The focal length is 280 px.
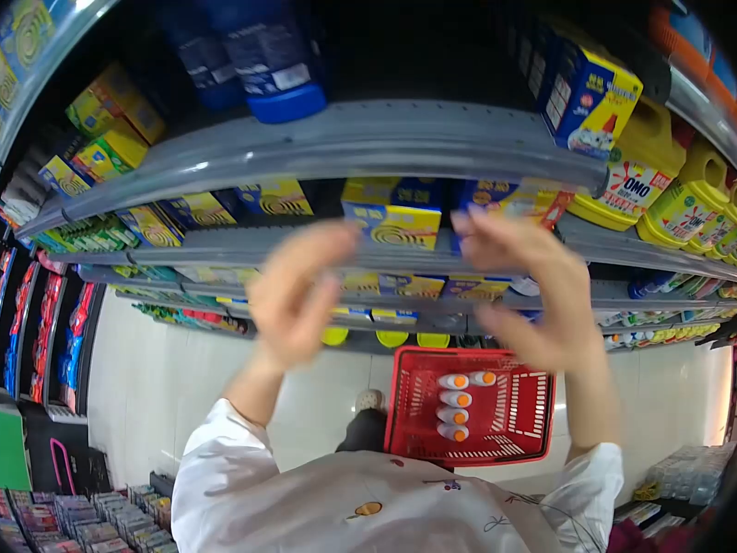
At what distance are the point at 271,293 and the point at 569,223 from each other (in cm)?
38.2

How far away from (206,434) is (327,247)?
270mm

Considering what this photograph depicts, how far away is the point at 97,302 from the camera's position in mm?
1455

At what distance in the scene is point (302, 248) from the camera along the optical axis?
7.29 inches

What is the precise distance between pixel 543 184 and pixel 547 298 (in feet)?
0.624

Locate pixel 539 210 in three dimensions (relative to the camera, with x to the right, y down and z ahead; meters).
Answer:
(0.208, -0.080, 0.291)

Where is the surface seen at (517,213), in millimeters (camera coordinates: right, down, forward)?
(180, -74, 300)

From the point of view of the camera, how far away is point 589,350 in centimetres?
14.6

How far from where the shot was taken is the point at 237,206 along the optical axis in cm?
47.5

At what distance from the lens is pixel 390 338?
116.0 centimetres

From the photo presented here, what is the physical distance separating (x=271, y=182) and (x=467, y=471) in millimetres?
749

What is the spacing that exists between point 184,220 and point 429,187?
1.604ft

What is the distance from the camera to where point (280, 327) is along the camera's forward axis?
18.9 cm

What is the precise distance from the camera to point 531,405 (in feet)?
2.199

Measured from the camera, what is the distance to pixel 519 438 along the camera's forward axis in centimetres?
67.2

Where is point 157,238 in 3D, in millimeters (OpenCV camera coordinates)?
(-443, -81, 472)

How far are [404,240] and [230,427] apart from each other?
349 mm

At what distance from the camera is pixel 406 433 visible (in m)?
0.718
